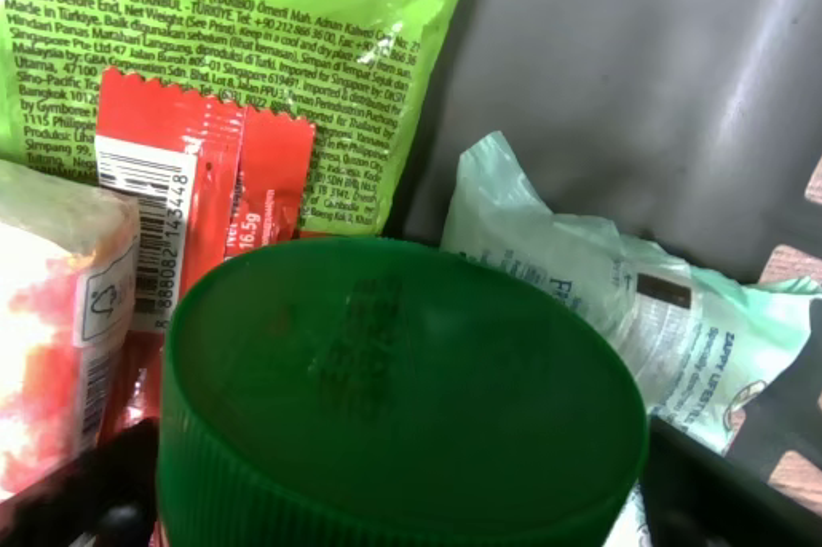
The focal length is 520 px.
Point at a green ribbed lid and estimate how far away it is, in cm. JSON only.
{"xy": [404, 409], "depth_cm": 6.3}
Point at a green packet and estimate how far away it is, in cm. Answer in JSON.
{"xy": [312, 45], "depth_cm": 8.8}
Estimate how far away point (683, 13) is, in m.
0.109
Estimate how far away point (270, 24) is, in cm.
8.5
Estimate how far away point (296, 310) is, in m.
0.074
